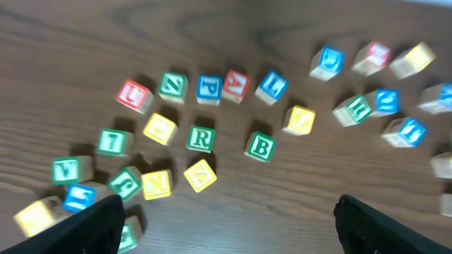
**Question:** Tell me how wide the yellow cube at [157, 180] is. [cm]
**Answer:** Something like 3.4 cm.

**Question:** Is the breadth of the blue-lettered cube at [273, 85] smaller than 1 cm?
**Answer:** no

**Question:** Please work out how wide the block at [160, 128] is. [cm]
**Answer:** Something like 3.6 cm.

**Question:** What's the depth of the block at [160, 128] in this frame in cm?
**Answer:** Approximately 27.9 cm.

